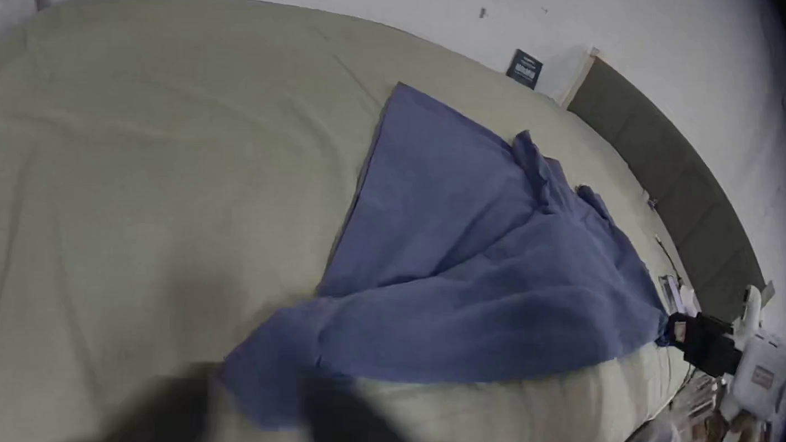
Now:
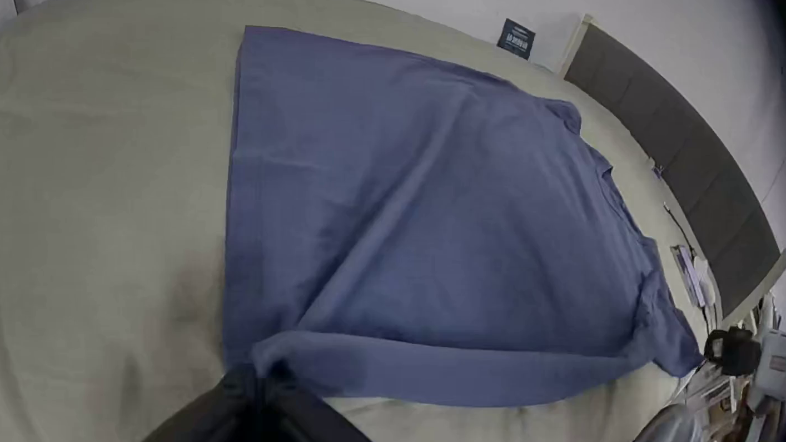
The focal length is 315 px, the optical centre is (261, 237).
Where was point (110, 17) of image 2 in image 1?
[143, 26]
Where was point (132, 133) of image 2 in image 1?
[199, 181]
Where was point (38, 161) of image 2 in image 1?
[90, 204]
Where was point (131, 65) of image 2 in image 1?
[180, 91]
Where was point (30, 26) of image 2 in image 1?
[60, 26]
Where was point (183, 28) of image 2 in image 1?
[227, 51]
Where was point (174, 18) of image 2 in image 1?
[214, 36]
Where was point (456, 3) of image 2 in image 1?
[478, 34]
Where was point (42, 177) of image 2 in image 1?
[100, 225]
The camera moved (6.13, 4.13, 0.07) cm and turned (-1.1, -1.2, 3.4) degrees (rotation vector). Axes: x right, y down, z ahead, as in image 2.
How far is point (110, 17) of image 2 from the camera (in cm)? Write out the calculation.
In image 1: (143, 26)
Lens distortion: too large to triangulate
Depth by eye ≈ 47.1 cm
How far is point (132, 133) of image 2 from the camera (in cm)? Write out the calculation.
In image 1: (199, 181)
Lens distortion: too large to triangulate
Depth by eye ≈ 23.8 cm
